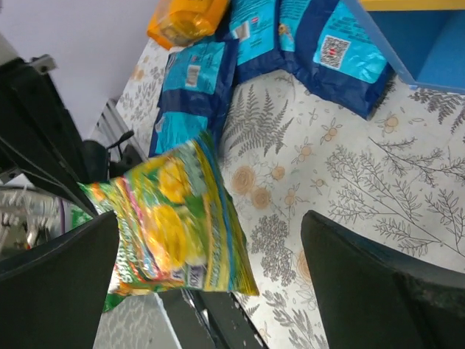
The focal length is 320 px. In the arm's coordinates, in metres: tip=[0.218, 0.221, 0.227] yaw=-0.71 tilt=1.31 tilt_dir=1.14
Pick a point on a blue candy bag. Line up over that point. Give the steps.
Blue candy bag: pixel (337, 64)
Where the gripper would land: (381, 246)
Error right in the image ~ -0.001 m
Error up in the image ~ 0.182 m
Image right, in the arm's axes = (cos(yaw), sin(yaw)) = (cos(-0.71), sin(-0.71)) = (0.758, -0.652)
Image up, in the arm's axes = (-sin(yaw), cos(yaw)) = (0.652, 0.758)
Move = error right * image right + error up * image up = -0.001 * (0.758, -0.652) + 0.182 * (0.652, 0.758) = (0.118, 0.139) m
New position = tip + move = (0.218, 0.221) + (0.118, 0.139) = (0.336, 0.360) m
Length of the move = sqrt(0.118**2 + 0.139**2) = 0.182 m
Already lined up (within 0.02 m)? 0.182 >= 0.02, so no
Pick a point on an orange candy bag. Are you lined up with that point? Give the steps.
Orange candy bag: pixel (188, 15)
Where the gripper would land: (381, 246)
Error right in the image ~ -0.163 m
Error up in the image ~ 0.316 m
Image right, in the arm's axes = (cos(yaw), sin(yaw)) = (cos(-0.71), sin(-0.71)) = (0.758, -0.652)
Image up, in the arm's axes = (-sin(yaw), cos(yaw)) = (0.652, 0.758)
Move = error right * image right + error up * image up = -0.163 * (0.758, -0.652) + 0.316 * (0.652, 0.758) = (0.082, 0.346) m
New position = tip + move = (0.218, 0.221) + (0.082, 0.346) = (0.300, 0.567) m
Length of the move = sqrt(0.082**2 + 0.346**2) = 0.356 m
Lined up (within 0.02 m)? 0.356 >= 0.02, so no
